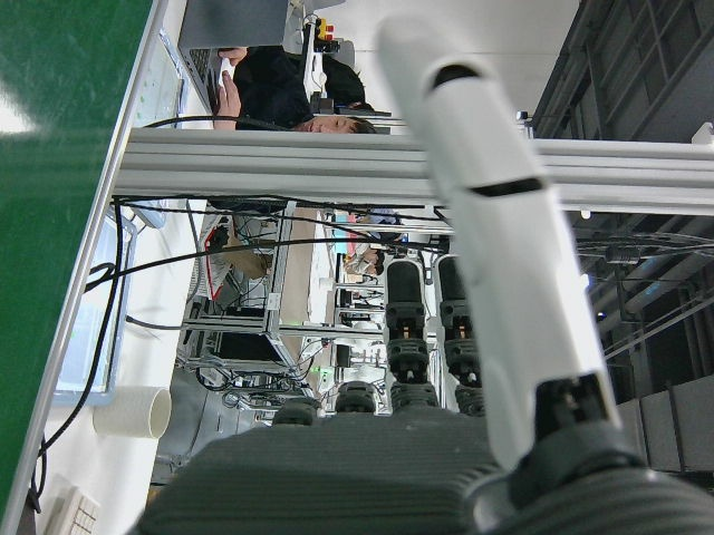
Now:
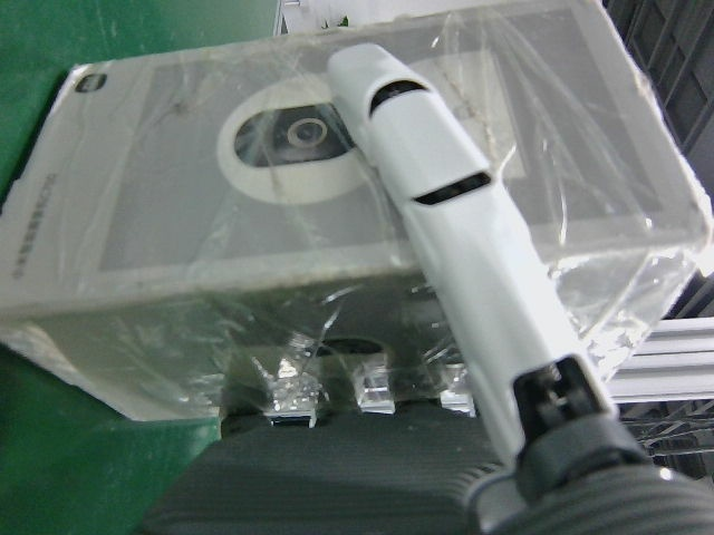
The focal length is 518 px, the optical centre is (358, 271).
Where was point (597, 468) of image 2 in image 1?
on the gripper
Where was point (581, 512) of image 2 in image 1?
on the gripper
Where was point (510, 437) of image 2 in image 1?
on the gripper
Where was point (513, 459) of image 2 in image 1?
on the gripper
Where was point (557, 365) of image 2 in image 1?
on the gripper
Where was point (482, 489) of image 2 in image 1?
on the gripper
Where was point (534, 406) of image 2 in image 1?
on the gripper
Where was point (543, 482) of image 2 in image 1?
on the gripper
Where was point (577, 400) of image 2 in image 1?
on the gripper
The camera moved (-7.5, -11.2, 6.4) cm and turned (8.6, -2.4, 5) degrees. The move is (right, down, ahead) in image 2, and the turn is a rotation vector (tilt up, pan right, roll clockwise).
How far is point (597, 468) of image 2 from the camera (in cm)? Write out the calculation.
Same point in image 1: it moves with the camera, so can't triangulate
Depth ≈ 9.3 cm
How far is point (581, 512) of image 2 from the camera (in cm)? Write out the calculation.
Same point in image 1: it moves with the camera, so can't triangulate
Depth ≈ 8.8 cm
